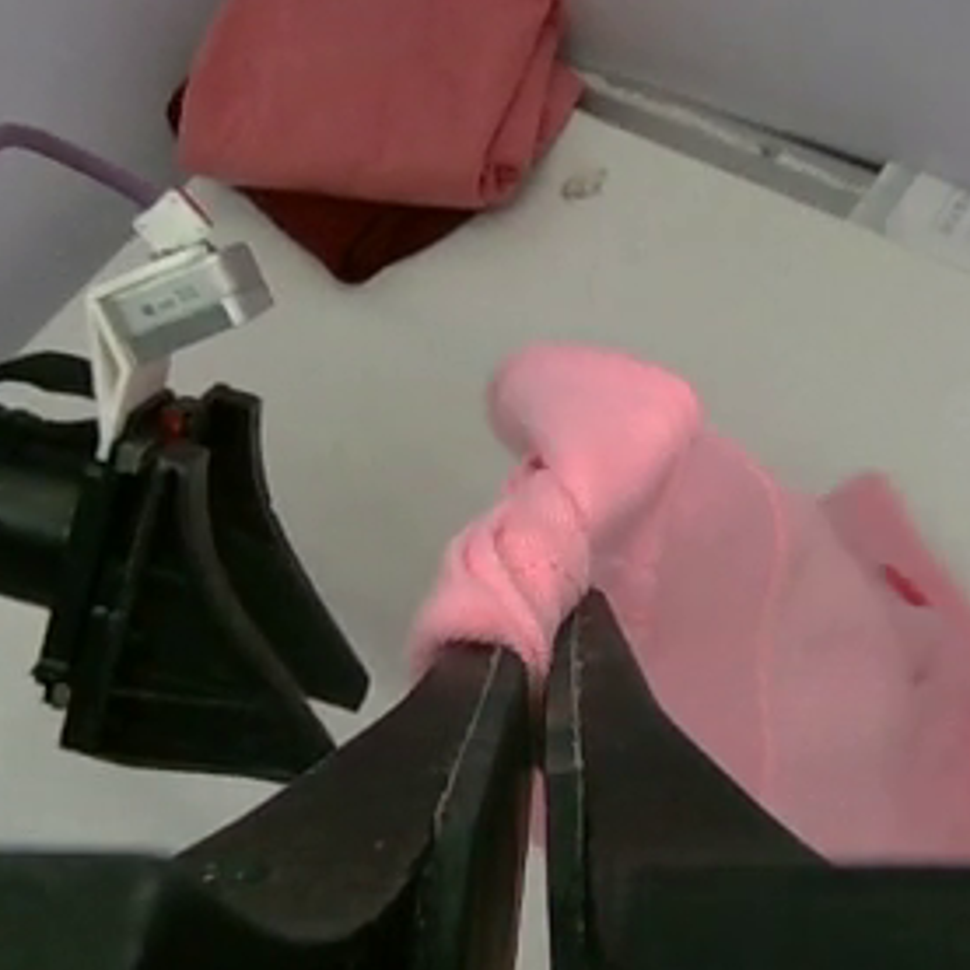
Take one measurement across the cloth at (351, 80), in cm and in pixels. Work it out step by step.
True size ≈ 25.2 cm
Opposite edges: (191, 78), (580, 85)
Apparent size = √((580 − 191)² + (85 − 78)²) = 389 px
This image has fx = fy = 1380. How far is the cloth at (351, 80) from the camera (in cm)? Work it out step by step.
Depth = focal length × true size ÷ apparent size = 1380 × 25.2 ÷ 389 = 89.4 cm
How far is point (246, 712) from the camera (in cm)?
43.8
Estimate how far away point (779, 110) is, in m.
0.866
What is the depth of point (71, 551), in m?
0.424
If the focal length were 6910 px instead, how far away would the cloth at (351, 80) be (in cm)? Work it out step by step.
Depth = focal length × true size ÷ apparent size = 6910 × 25.2 ÷ 389 = 447.6 cm
